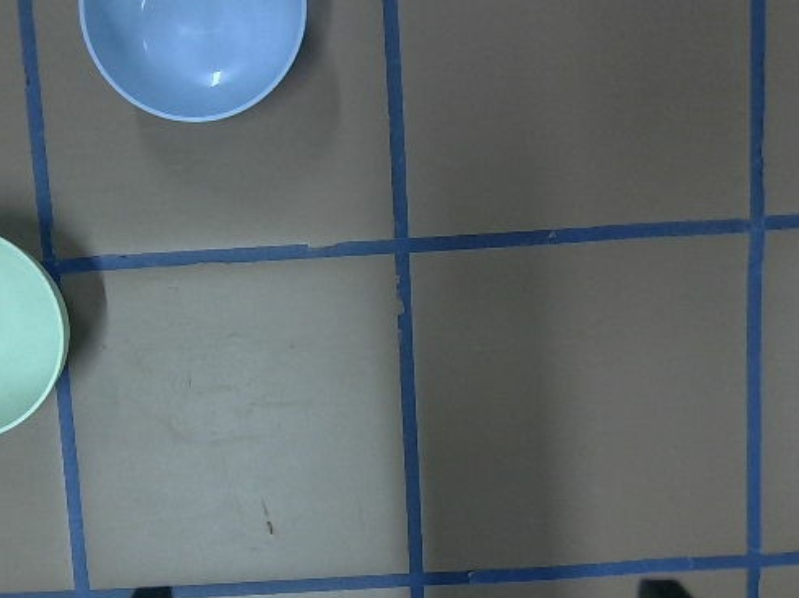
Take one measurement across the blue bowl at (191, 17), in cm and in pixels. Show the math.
Actual span ≈ 13.3 cm
Edge pixels: (82, 28), (304, 28)
Apparent span = 304 - 82 = 222 px
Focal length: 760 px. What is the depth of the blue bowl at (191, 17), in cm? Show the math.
Depth = focal length × actual span / apparent span = 760 × 13.3 / 222 = 45.5 cm
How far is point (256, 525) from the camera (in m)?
0.54
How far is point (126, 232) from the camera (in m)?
0.52
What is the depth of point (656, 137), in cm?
50.8
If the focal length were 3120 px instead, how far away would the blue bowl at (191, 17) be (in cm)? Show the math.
Depth = focal length × actual span / apparent span = 3120 × 13.3 / 222 = 186.9 cm
